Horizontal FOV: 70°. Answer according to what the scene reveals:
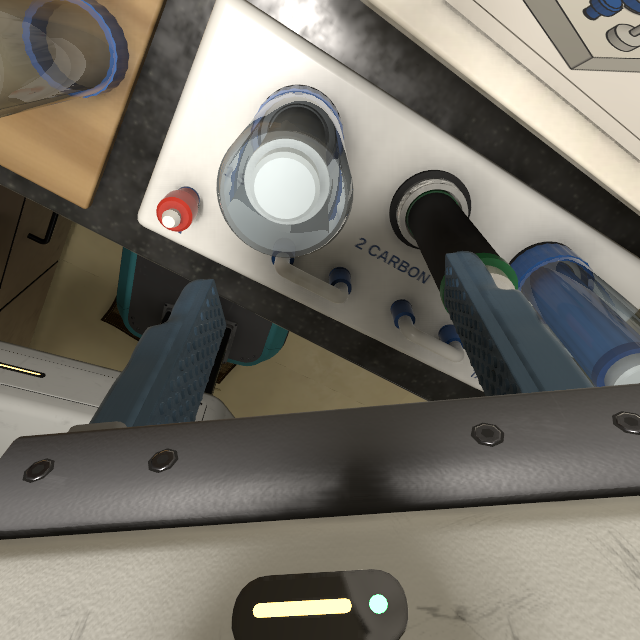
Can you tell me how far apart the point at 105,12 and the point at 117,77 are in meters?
0.038

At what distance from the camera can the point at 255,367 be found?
1556 millimetres

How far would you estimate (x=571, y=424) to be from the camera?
6.9 centimetres

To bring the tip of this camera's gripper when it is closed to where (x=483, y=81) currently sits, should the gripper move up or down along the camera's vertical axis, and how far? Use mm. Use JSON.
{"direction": "up", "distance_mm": 74}

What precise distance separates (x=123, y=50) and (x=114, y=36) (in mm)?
12

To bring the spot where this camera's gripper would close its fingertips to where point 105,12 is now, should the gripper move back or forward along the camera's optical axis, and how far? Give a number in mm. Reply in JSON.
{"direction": "forward", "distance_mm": 137}

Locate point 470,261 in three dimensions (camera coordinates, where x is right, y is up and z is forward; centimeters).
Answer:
(4.8, 1.9, 14.6)

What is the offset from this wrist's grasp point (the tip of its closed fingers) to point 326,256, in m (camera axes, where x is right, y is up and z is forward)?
(0.001, 0.040, 0.199)

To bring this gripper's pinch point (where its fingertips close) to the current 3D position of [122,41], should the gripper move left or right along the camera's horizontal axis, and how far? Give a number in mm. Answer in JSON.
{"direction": "left", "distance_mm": 136}

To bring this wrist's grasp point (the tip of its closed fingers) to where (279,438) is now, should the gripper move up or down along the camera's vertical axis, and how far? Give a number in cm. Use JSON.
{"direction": "down", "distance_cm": 2.9}

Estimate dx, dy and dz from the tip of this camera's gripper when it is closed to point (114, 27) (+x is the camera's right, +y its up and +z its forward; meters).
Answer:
(-0.138, 0.181, 0.137)

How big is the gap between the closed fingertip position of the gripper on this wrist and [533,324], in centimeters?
7.1

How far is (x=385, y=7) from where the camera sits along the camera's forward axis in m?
0.151

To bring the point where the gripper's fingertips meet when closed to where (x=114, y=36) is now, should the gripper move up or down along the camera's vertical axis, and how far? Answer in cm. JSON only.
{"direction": "up", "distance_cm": 17.4}

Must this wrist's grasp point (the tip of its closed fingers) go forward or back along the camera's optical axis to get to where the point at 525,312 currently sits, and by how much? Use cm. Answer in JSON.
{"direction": "back", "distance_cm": 4.5}

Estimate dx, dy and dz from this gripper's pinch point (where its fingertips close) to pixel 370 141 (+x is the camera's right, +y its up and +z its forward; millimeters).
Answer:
(31, 113, 154)

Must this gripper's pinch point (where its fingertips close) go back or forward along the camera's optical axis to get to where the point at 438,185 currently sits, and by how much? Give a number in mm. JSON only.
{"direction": "forward", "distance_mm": 154}

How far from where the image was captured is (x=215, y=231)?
13.84 inches

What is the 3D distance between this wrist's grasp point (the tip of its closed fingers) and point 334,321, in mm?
285
